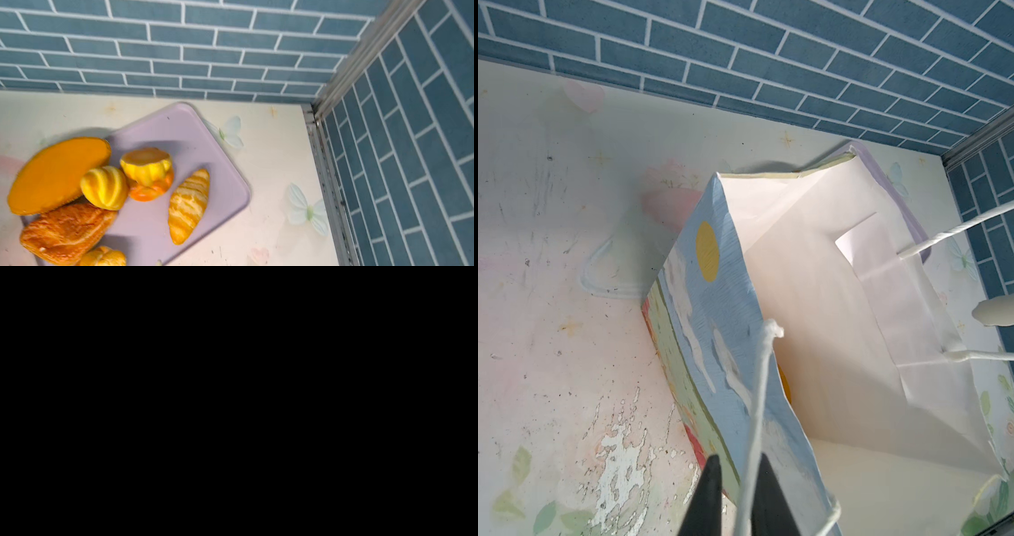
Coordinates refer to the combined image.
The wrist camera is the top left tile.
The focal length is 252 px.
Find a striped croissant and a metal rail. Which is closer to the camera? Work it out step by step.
Striped croissant: pixel (188, 205), depth: about 44.7 cm
Metal rail: pixel (341, 218), depth: about 55.0 cm
Depths: 44.7 < 55.0
Closer: striped croissant
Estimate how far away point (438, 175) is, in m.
0.37
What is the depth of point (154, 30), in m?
0.46
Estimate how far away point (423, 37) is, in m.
0.39
